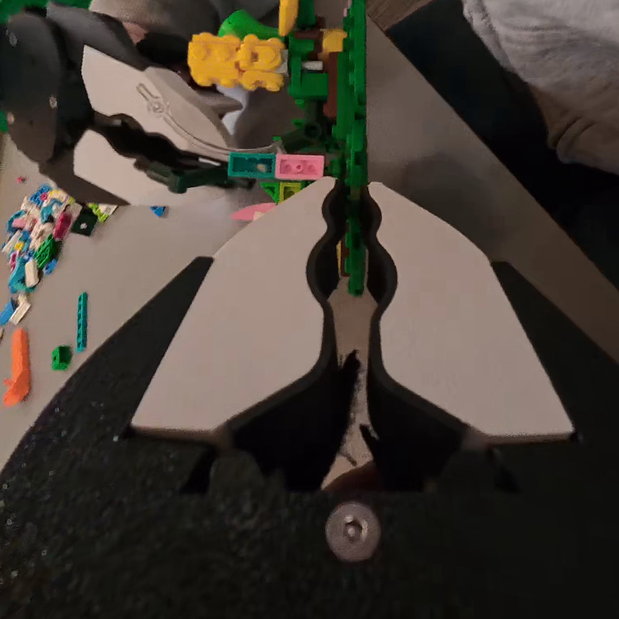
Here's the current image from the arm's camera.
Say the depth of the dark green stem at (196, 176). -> The dark green stem at (196, 176) sits 7.0 in from the camera.
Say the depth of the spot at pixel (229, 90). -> The spot at pixel (229, 90) sits 12.6 in from the camera.
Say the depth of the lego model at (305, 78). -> The lego model at (305, 78) sits 5.6 in from the camera.
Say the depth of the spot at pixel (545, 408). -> The spot at pixel (545, 408) sits 2.7 in from the camera.
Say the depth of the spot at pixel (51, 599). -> The spot at pixel (51, 599) sits 2.1 in from the camera.
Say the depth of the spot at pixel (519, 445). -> The spot at pixel (519, 445) sits 2.6 in from the camera.
